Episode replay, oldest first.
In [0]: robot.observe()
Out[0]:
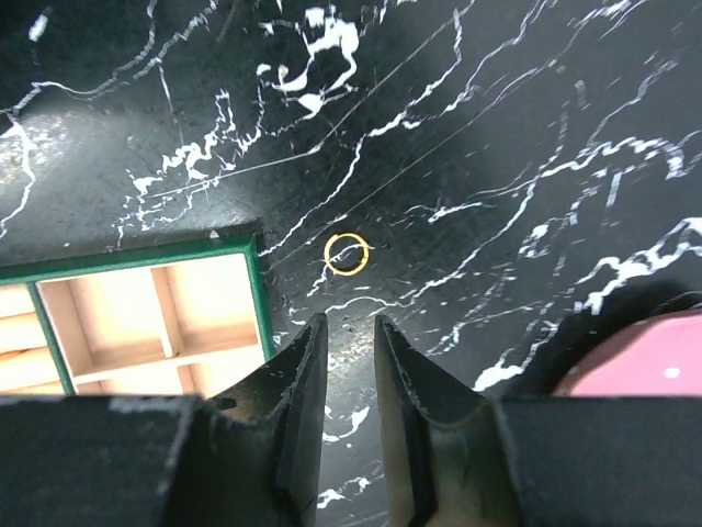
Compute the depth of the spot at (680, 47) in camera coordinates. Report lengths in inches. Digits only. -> 8.2
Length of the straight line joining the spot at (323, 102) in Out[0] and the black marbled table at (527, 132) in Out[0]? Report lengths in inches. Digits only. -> 3.9
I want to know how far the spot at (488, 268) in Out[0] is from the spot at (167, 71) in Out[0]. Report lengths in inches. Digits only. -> 6.9
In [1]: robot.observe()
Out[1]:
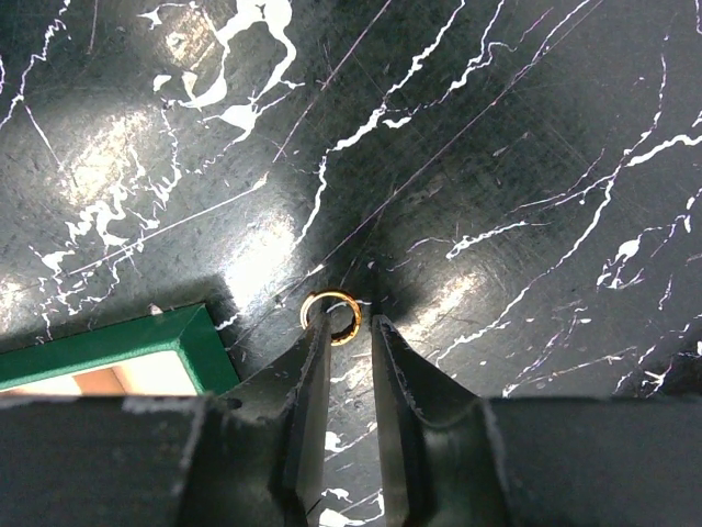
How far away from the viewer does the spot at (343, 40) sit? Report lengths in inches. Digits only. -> 4.7
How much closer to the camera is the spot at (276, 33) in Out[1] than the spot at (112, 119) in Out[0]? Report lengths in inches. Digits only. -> 2.3
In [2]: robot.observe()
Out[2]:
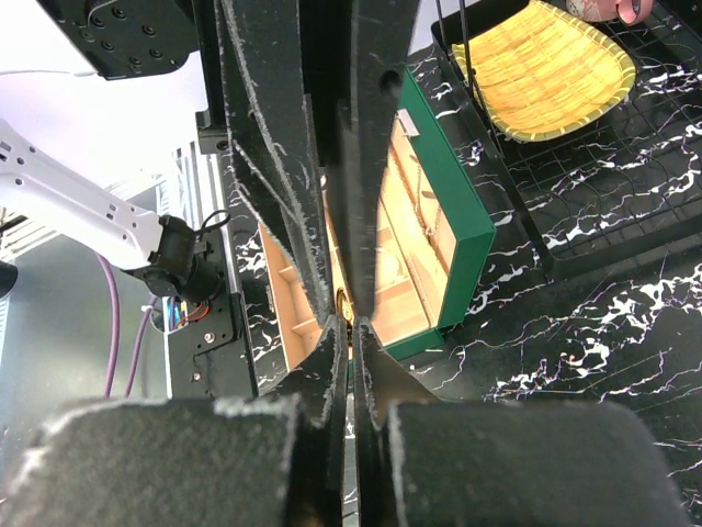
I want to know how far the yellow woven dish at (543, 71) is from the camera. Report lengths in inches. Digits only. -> 21.9
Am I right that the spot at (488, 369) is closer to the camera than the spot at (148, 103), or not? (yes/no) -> Yes.
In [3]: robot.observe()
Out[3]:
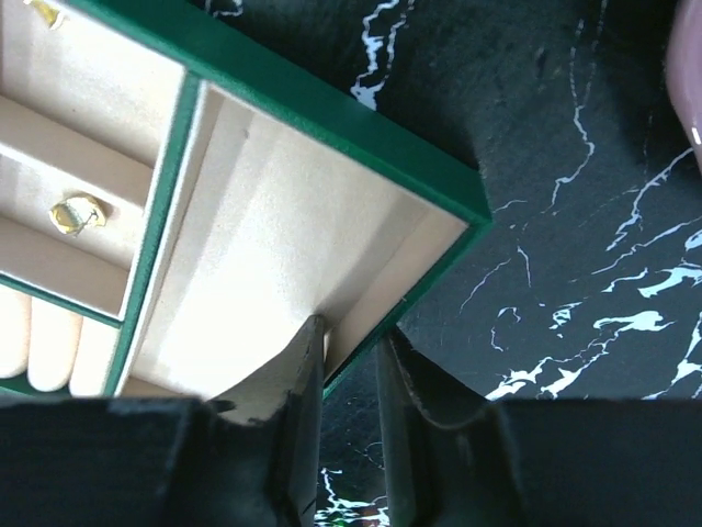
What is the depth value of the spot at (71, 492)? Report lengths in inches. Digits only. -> 1.2
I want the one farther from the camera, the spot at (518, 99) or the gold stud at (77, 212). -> gold stud at (77, 212)
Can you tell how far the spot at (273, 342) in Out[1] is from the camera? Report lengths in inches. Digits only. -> 6.1
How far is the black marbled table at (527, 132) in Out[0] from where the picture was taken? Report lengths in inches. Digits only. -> 8.1
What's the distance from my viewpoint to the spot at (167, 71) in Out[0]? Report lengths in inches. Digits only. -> 6.9
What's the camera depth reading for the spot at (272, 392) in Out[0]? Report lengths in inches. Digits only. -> 3.2
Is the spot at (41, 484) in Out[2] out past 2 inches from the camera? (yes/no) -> No.
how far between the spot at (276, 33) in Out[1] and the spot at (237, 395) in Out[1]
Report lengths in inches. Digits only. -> 3.8
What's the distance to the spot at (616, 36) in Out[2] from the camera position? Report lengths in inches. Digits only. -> 22.7
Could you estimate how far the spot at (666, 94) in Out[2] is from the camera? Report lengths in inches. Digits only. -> 20.5
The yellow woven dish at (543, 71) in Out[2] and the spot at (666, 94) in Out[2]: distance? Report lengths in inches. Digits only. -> 5.8
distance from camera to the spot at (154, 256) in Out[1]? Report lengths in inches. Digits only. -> 5.6
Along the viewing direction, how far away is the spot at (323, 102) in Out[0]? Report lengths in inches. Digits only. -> 7.4
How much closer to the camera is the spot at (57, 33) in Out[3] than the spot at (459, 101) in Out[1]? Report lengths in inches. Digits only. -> 1.2
